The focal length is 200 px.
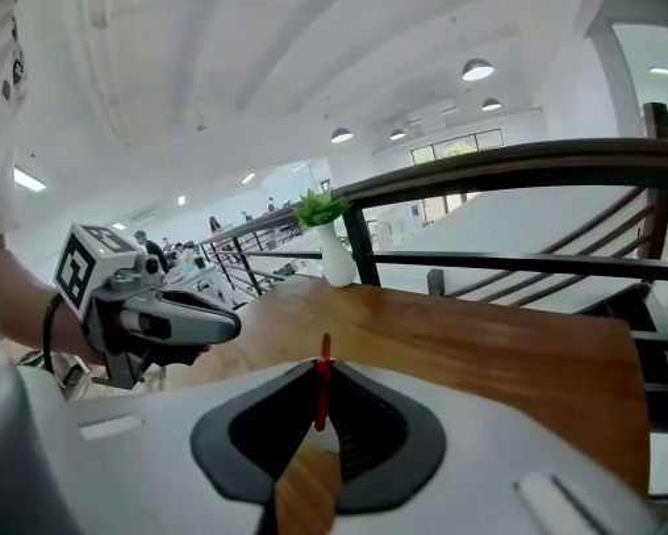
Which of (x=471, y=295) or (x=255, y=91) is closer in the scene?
(x=471, y=295)

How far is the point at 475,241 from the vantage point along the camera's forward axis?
1.654 meters

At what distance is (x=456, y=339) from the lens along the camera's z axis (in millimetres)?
320

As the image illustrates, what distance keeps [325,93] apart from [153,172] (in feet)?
14.811

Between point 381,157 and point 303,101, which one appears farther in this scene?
point 381,157

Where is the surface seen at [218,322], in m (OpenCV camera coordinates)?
(-0.097, 0.047, 0.150)

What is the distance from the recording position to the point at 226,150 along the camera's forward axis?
4.001 meters

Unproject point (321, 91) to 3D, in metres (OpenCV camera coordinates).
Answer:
(-0.259, -4.327, 3.930)

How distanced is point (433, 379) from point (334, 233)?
44.7 centimetres

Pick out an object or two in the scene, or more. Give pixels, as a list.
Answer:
- red star stick [322, 396]

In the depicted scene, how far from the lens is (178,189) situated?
3.651 m

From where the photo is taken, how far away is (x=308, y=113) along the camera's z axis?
15.552 ft

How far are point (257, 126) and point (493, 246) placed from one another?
17.755 ft

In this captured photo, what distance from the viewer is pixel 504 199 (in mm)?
1353

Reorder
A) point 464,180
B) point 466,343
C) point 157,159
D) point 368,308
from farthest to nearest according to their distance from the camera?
point 157,159 > point 368,308 > point 464,180 > point 466,343

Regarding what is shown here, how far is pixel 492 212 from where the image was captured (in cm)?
147.1

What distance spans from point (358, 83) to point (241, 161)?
3529 mm

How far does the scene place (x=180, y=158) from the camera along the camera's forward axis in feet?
11.325
